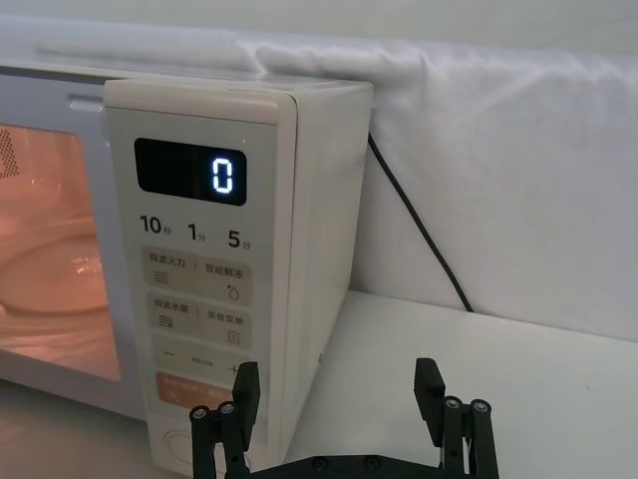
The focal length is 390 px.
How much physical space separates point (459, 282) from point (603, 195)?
0.577 feet

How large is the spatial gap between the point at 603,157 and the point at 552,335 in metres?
0.208

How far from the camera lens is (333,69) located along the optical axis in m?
0.414

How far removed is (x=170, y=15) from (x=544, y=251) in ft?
1.866

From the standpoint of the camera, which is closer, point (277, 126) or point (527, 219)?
point (277, 126)

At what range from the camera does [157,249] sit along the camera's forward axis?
7.48 inches

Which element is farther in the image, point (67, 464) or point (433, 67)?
point (433, 67)

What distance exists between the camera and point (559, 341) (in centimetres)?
44.9

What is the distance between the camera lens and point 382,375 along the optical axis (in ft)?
1.250

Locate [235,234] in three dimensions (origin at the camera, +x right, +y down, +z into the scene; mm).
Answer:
(-39, -5, 176)

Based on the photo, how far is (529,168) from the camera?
40.6cm

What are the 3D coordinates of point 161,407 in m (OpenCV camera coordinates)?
(-0.096, 0.097, 0.234)

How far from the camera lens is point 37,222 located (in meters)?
0.491

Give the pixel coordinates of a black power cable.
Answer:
[422,229]

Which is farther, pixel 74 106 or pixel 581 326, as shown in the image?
pixel 581 326

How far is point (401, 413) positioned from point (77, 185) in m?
0.499

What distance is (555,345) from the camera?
1.453 feet

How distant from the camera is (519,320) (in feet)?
1.578
